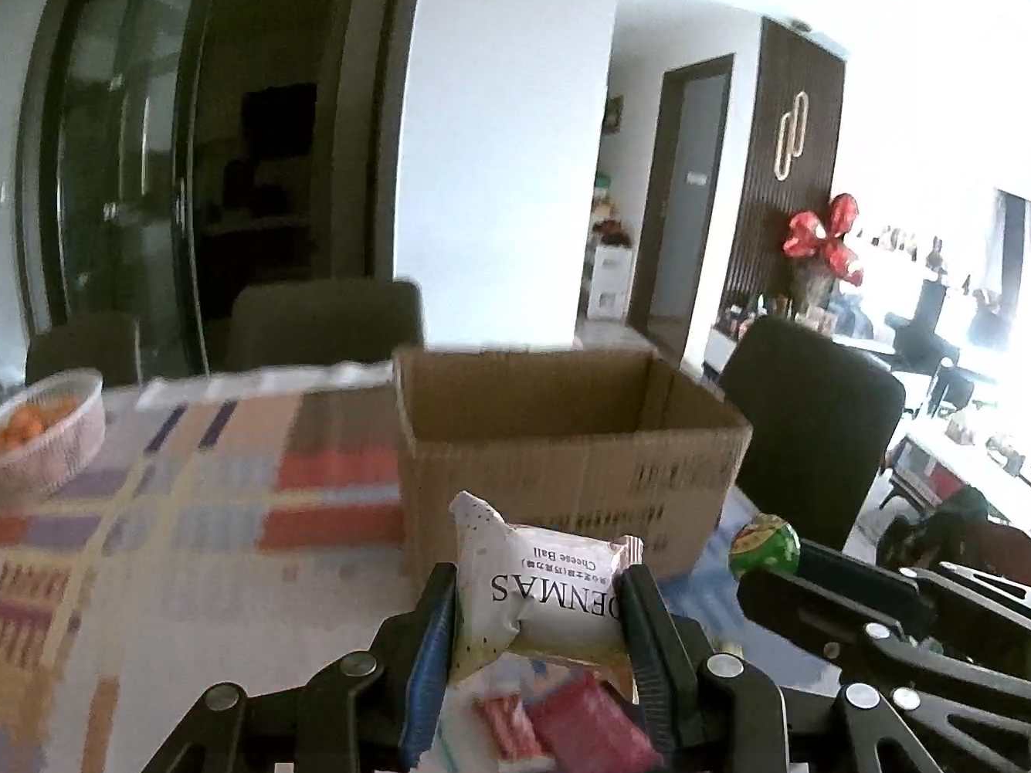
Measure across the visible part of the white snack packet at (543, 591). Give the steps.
Actual span ~ 3.8 cm
Endpoints: (458, 586), (616, 596)
Span in the image = sqrt((616 - 458)**2 + (596 - 586)**2) = 158 px
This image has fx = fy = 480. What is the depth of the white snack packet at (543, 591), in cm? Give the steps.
Depth = focal length * actual span / span in the image = 480 * 3.8 / 158 = 11.5 cm
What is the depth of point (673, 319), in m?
3.544
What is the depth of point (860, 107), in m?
1.805
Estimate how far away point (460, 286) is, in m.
1.398
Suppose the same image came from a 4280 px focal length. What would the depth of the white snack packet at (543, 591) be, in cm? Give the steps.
Depth = focal length * actual span / span in the image = 4280 * 3.8 / 158 = 102.9 cm
